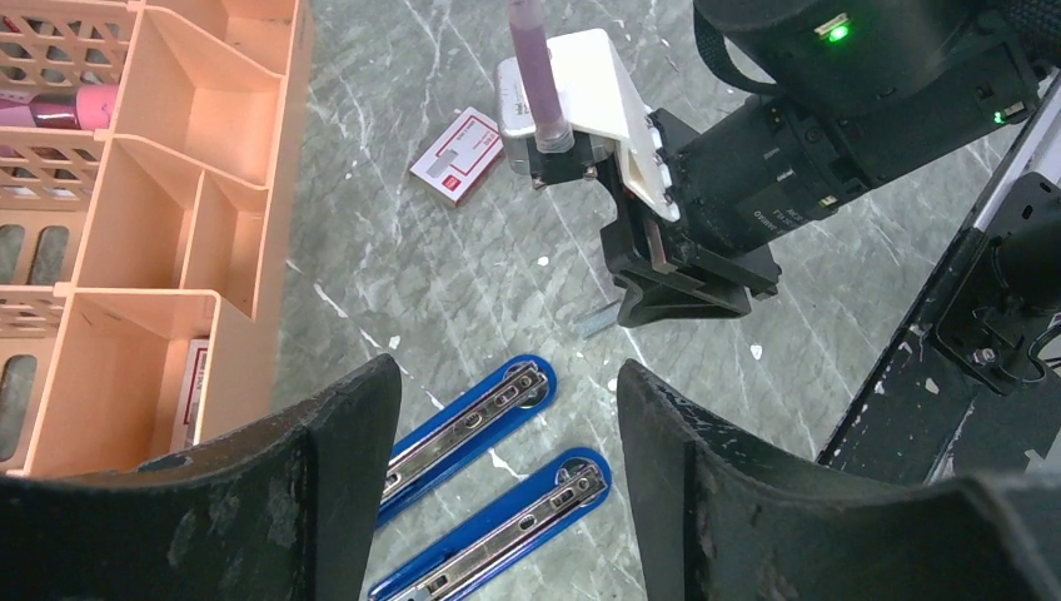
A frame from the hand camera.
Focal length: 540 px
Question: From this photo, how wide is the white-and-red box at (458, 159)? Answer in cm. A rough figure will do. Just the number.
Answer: 4

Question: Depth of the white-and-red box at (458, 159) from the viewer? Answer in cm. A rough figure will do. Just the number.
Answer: 37

